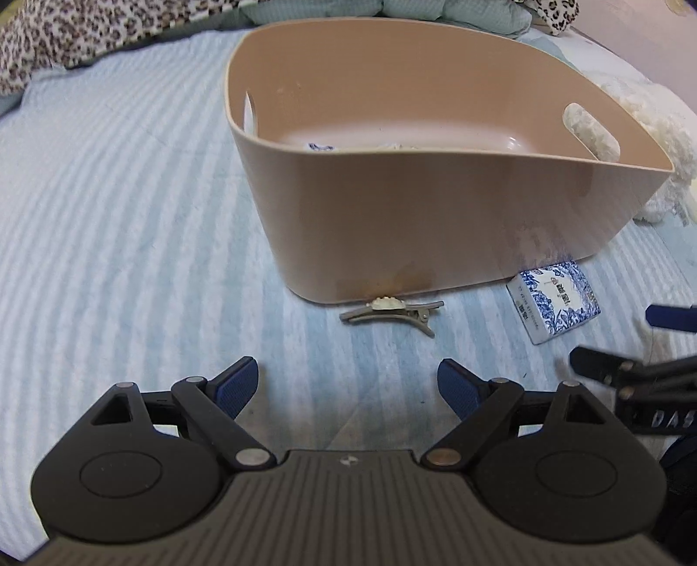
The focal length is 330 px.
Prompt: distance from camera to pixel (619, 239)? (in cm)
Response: Roughly 25 cm from the viewpoint.

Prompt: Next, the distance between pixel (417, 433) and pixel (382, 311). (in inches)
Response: My estimate is 3 in.

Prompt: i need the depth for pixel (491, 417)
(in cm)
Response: Around 7 cm.

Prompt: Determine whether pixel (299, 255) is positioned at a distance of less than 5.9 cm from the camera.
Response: No

